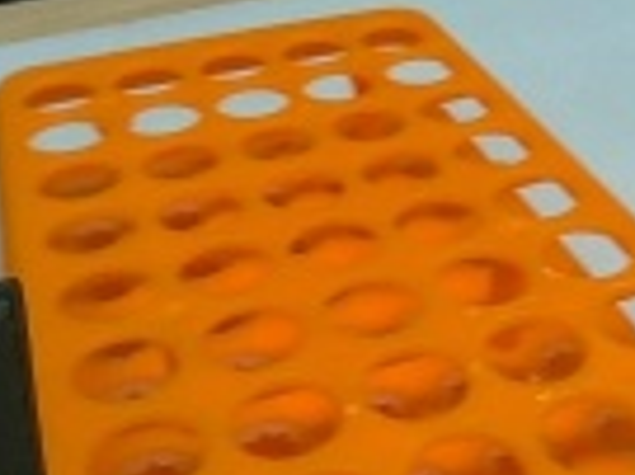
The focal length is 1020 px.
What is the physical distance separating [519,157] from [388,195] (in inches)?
1.83

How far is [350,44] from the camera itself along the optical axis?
289mm

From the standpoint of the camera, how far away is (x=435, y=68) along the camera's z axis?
0.977 feet

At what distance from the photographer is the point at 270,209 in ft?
0.728

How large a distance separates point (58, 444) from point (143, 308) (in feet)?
0.121

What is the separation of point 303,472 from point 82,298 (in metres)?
0.067

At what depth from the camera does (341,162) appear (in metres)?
0.236

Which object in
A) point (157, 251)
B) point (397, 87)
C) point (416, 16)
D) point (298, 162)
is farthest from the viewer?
point (416, 16)

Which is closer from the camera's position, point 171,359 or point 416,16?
point 171,359

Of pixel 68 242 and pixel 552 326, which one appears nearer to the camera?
pixel 552 326

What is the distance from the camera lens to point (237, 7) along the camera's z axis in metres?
0.440

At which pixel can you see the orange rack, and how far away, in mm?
(388,425), 165 mm

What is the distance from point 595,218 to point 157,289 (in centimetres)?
9.0

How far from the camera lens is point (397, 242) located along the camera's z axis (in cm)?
20.8

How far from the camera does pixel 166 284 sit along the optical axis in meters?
0.202

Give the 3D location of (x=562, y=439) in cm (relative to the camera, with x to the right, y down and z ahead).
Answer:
(4.0, 3.3, 16.1)

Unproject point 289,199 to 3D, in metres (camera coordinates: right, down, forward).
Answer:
(-0.006, -0.008, 0.233)

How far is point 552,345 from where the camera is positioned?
0.180 m
